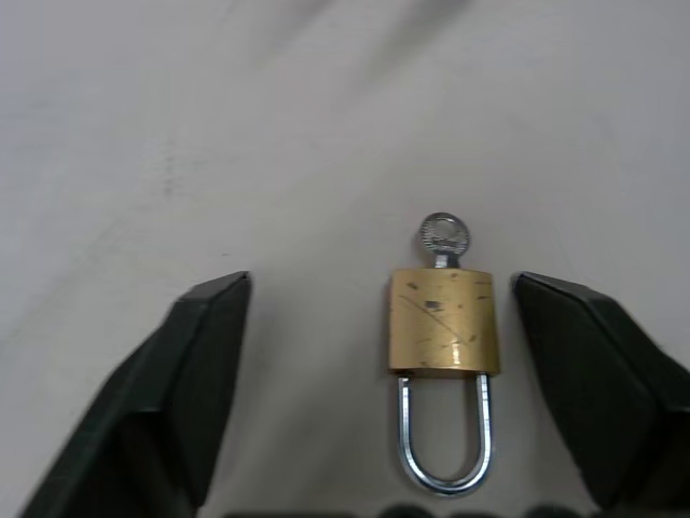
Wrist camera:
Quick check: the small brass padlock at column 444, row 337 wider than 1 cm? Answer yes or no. yes
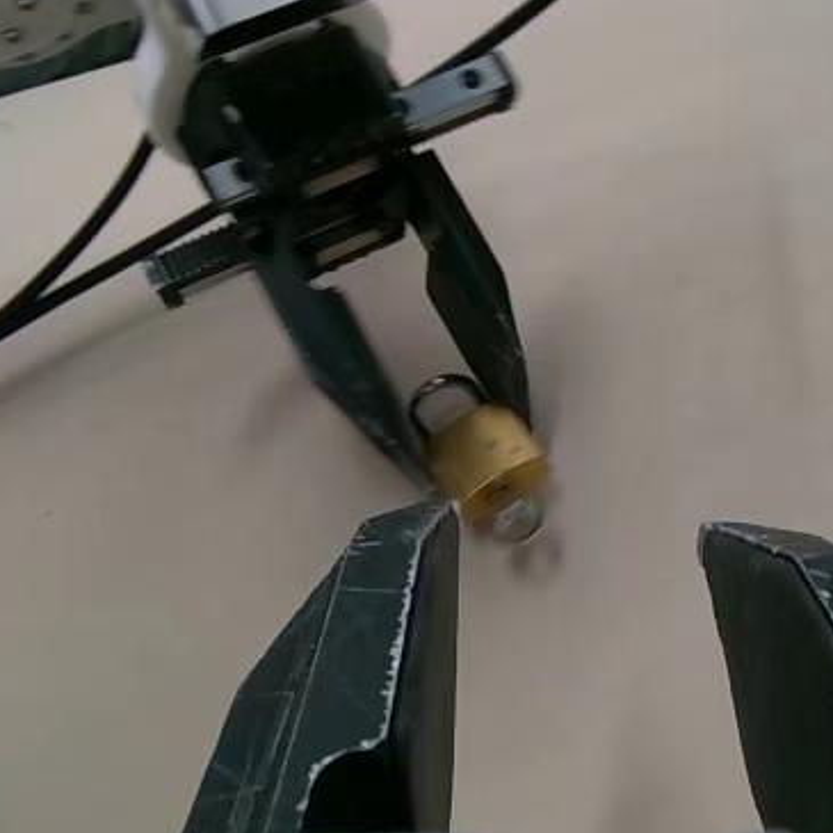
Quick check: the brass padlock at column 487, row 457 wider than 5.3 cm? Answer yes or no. no
